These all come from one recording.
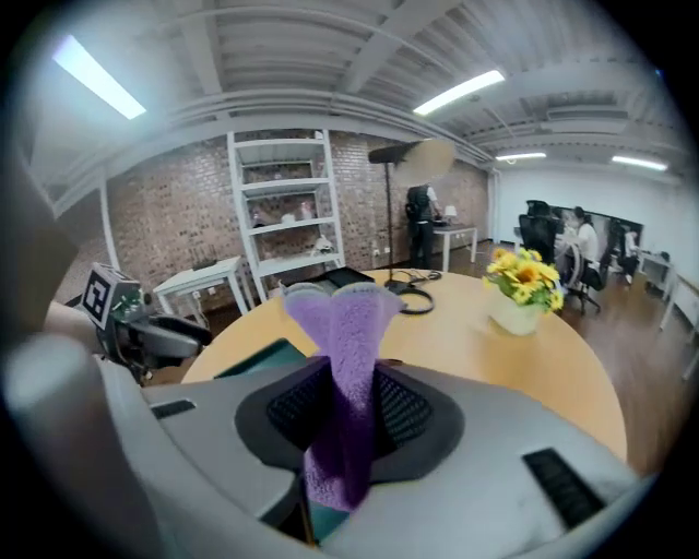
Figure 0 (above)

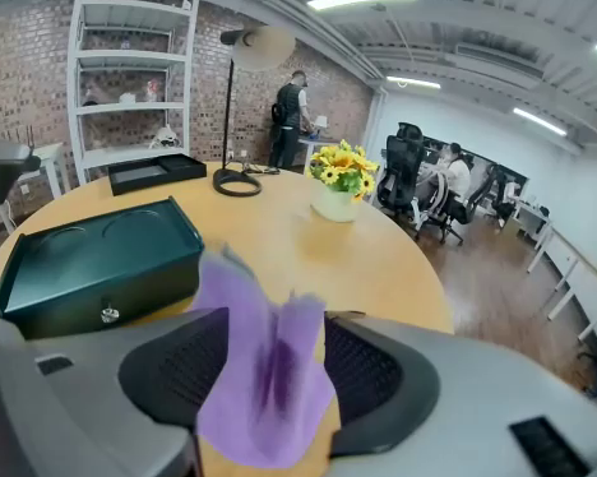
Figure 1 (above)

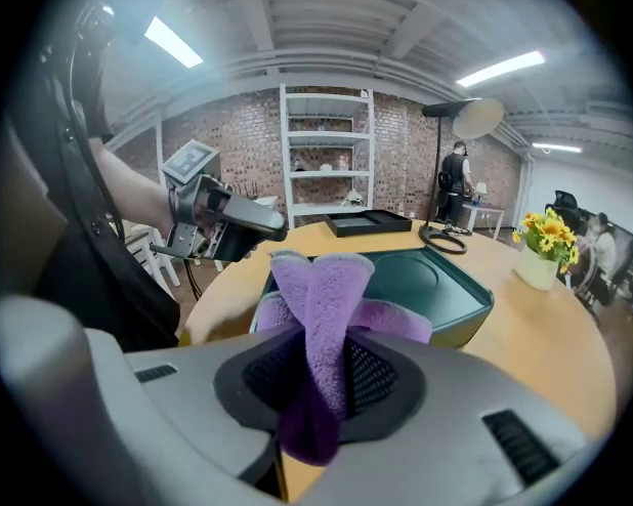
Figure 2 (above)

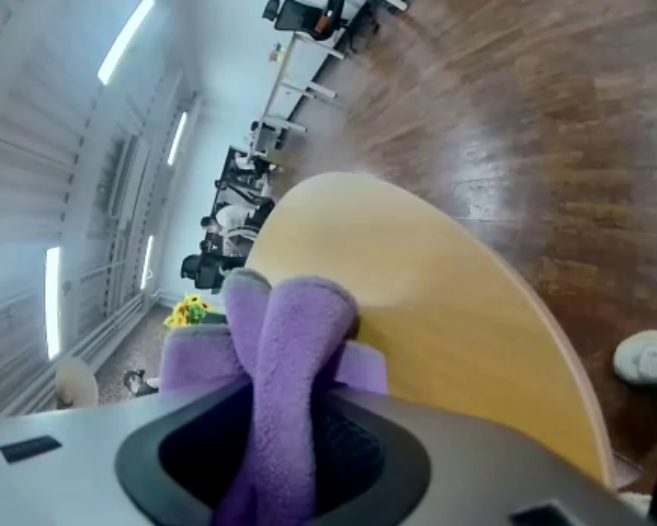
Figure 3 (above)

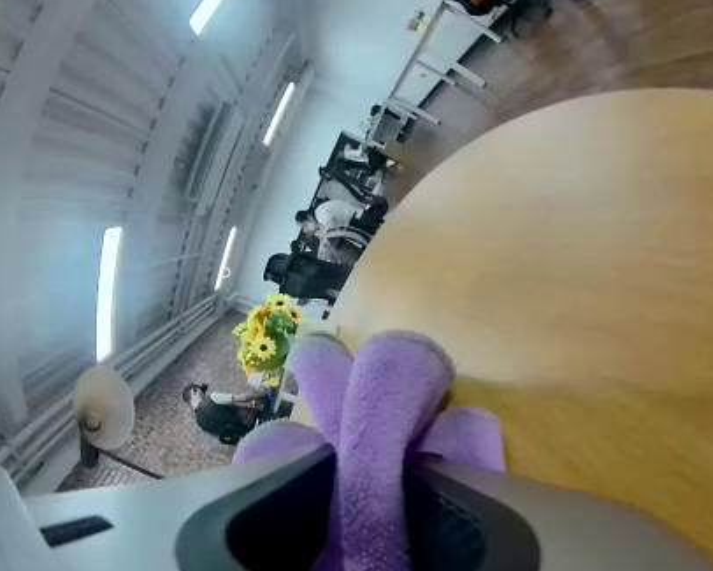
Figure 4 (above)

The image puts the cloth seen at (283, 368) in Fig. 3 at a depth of 0.08 m.
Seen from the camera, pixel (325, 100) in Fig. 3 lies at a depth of 2.73 m.
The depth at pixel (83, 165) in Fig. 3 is 1.73 m.
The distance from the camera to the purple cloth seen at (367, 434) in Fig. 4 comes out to 0.08 m.
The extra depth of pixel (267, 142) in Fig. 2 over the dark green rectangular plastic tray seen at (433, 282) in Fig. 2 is 1.84 m.
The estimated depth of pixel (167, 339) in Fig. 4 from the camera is 3.63 m.
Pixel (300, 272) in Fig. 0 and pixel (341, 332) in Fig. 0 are 2.50 m apart.
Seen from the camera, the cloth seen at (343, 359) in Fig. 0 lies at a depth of 0.08 m.
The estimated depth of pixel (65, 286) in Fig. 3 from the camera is 1.76 m.
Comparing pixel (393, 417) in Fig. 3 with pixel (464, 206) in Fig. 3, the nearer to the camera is pixel (393, 417) in Fig. 3.
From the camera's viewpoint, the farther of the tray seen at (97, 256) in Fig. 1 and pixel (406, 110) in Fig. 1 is pixel (406, 110) in Fig. 1.
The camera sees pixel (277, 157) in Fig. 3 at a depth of 4.21 m.
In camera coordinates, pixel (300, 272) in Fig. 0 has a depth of 2.47 m.
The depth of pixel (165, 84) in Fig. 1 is 1.48 m.
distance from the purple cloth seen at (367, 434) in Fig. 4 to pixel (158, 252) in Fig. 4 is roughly 4.20 m
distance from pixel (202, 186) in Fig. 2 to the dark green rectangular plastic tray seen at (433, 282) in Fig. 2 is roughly 0.31 m
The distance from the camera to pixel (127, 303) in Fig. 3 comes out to 3.56 m.
